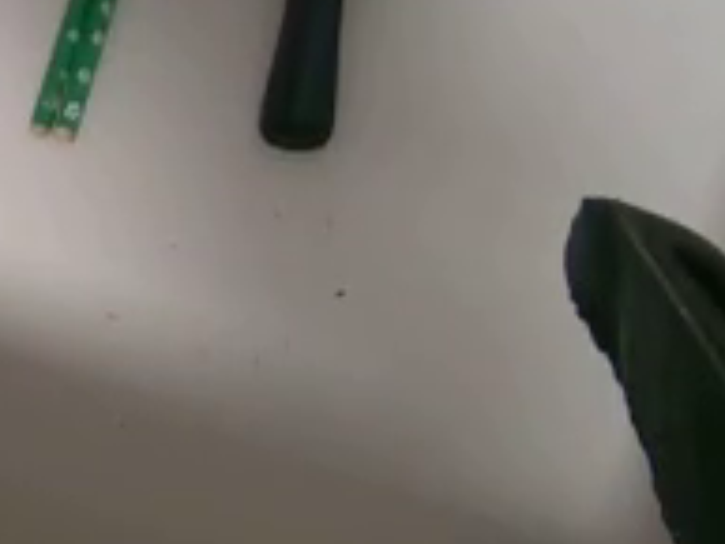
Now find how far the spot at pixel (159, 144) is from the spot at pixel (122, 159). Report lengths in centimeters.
roughly 1.3 cm
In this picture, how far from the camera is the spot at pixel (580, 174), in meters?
The depth is 0.395 m.
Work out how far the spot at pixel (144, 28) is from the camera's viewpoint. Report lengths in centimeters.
Maybe 38.6 cm.
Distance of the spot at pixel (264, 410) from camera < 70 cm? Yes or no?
yes
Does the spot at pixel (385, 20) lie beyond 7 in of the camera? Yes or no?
yes
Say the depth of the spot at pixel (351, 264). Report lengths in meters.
It's about 0.394 m away.
